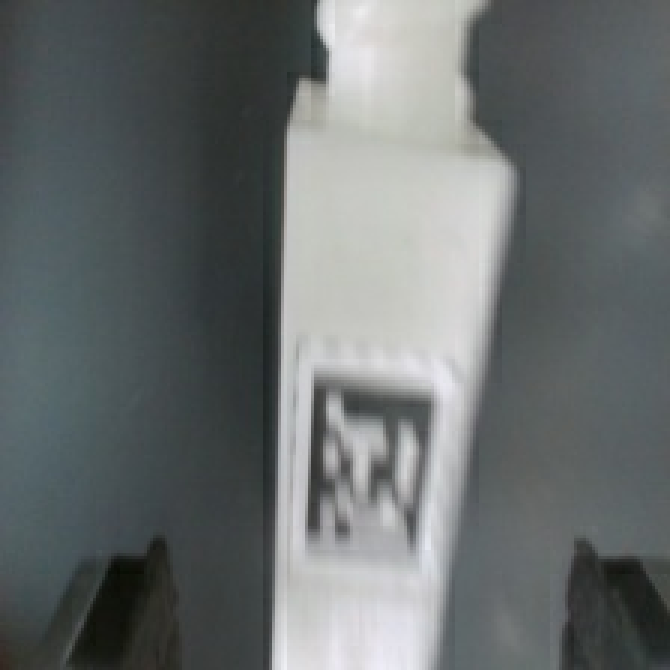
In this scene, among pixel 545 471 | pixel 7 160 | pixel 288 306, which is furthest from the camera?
pixel 545 471

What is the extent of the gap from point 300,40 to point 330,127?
2.7 centimetres

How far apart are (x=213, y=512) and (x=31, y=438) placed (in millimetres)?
43

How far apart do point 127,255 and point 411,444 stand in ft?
0.209

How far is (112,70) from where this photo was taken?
9.0 centimetres

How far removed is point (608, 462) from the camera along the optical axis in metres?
0.115

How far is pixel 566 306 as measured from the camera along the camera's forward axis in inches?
4.11

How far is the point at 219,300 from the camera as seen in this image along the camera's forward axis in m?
0.102

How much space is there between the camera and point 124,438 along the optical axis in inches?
4.34

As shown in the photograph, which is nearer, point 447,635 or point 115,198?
point 115,198

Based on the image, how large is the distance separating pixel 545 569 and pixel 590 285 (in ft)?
0.146

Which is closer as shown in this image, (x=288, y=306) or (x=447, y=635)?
(x=288, y=306)

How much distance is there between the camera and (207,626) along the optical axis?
12.3cm

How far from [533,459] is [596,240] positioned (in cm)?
3.2

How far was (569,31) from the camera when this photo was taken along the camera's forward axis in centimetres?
9.0

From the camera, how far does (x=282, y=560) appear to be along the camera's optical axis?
0.082 metres

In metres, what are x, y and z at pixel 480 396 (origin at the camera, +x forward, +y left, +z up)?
(0.110, -0.032, -0.009)

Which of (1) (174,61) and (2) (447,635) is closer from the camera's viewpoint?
(1) (174,61)

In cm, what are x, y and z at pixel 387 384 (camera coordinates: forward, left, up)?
(7.4, -0.7, -0.5)

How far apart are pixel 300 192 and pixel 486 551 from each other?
0.081 metres

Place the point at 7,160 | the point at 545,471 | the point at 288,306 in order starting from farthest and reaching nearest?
the point at 545,471, the point at 7,160, the point at 288,306

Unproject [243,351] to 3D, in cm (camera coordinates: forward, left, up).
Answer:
(10.6, 2.2, -0.3)

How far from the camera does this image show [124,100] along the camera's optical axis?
3.60 inches
